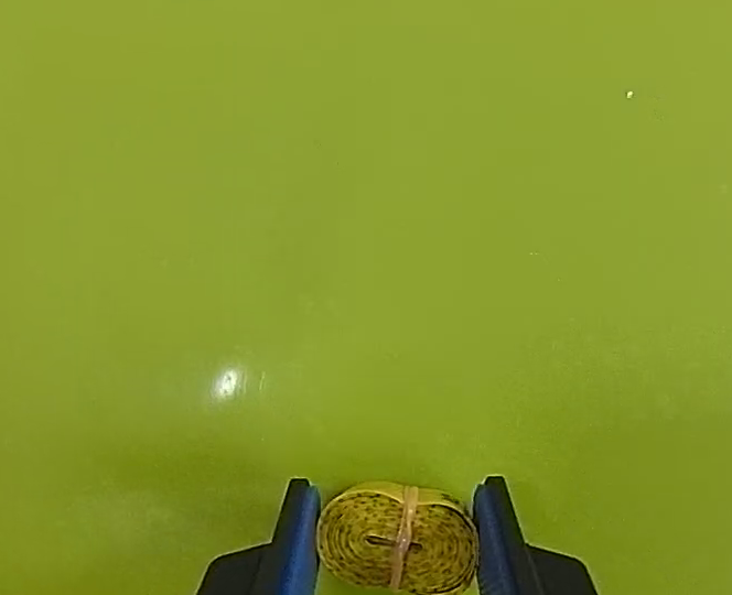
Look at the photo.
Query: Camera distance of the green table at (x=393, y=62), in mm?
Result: Roughly 156 mm.
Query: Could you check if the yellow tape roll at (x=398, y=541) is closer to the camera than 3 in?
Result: No.
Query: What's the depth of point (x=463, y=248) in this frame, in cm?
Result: Roughly 14.3 cm.
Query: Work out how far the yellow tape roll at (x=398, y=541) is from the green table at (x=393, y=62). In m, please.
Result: Roughly 0.108 m.
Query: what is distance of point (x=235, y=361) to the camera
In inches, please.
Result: Roughly 5.7 in.
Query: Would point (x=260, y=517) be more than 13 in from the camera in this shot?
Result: No.
